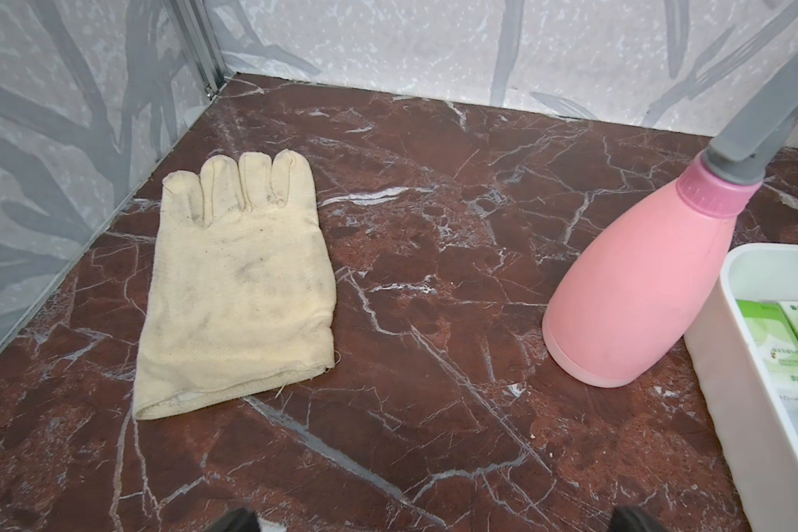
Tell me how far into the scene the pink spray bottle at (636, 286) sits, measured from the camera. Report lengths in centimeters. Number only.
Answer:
20.6
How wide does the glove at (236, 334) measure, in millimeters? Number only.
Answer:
145
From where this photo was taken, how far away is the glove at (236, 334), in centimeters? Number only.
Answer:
27.2
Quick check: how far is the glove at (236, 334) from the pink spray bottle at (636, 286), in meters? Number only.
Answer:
0.269
